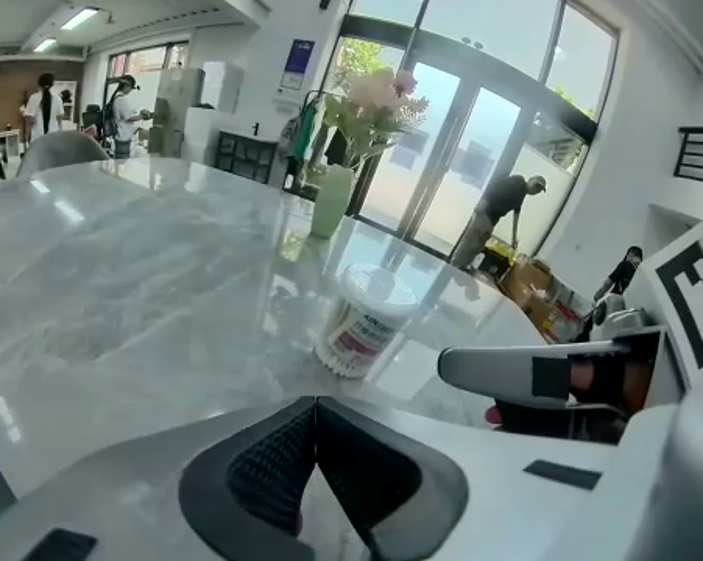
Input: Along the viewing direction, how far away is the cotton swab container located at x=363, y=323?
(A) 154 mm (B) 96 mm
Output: A
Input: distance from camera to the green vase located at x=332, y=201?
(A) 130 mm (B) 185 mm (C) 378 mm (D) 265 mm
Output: C
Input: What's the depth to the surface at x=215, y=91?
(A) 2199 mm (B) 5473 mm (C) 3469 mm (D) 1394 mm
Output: A
